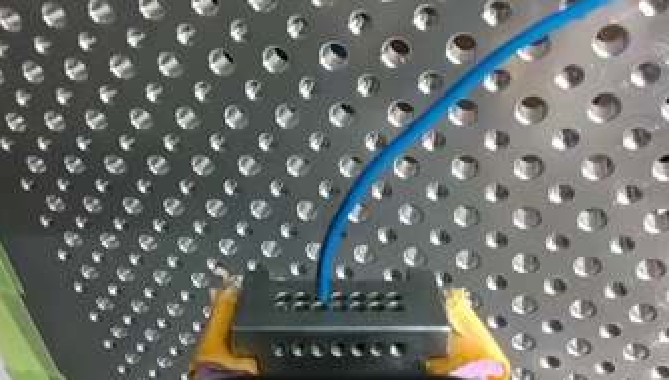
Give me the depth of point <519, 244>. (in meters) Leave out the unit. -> 0.215
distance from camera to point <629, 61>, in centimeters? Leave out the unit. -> 17.3
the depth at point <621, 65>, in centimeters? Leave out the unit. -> 17.4
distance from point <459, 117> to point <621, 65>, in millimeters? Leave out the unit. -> 48
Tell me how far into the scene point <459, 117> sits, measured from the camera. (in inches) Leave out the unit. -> 7.8
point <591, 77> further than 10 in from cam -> no
